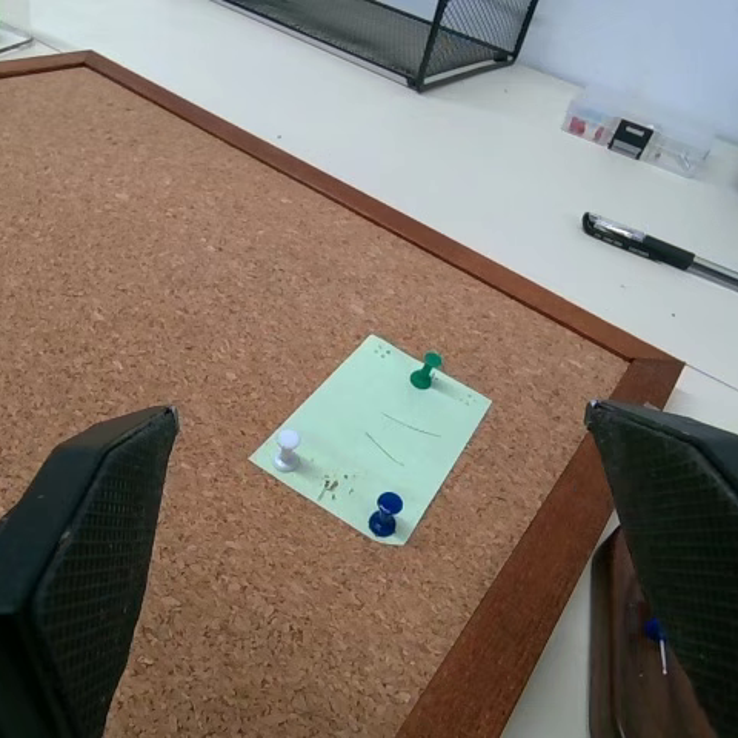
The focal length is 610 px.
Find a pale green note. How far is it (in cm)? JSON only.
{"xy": [377, 434], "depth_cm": 19.3}
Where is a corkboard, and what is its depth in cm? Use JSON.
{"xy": [65, 260], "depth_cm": 22.8}
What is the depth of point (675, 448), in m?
0.079
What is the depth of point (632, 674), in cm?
15.0
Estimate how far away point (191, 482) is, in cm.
16.7
